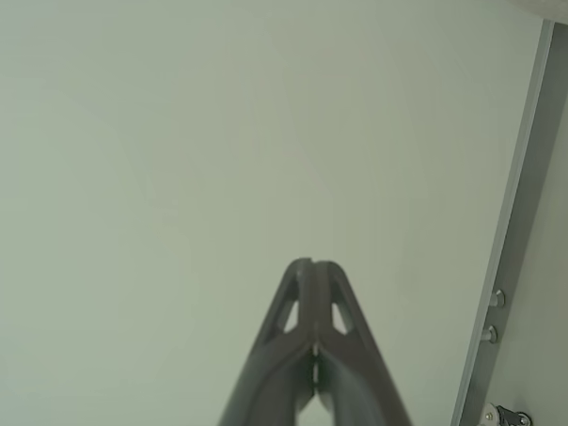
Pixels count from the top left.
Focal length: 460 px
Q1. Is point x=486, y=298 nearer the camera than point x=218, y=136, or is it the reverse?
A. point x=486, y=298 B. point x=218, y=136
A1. B.

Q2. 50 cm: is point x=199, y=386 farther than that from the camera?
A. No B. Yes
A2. B.

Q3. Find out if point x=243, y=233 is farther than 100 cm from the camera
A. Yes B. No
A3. B.

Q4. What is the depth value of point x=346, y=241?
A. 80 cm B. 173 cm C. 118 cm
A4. A.

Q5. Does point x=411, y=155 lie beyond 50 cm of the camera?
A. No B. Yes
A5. B.

